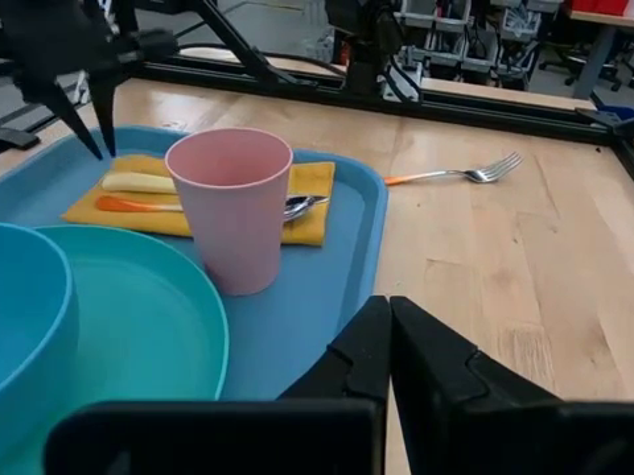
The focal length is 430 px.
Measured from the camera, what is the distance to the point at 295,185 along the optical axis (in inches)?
17.28

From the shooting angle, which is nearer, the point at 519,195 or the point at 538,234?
the point at 538,234

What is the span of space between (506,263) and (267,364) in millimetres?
236

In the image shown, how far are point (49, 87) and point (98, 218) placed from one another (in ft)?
0.364

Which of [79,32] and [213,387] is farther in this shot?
[79,32]

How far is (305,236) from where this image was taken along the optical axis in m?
0.385

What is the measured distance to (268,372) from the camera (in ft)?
0.934

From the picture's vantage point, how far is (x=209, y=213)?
0.278 m

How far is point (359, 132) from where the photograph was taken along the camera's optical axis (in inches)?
22.84

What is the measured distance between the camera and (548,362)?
0.984 feet

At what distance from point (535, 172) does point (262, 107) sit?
0.385 metres

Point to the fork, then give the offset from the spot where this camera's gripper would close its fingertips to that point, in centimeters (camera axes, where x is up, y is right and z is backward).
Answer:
(456, 172), offset (9.7, 14.7, -39.0)

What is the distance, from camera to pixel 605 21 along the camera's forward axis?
1.797 metres

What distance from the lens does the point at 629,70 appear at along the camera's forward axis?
10.901 feet

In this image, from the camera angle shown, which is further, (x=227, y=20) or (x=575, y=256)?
(x=227, y=20)

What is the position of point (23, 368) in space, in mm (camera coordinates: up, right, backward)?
(-53, -119, -180)

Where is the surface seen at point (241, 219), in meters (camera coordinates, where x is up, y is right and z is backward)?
(0.011, -0.049, -0.282)

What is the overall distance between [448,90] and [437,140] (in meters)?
0.179
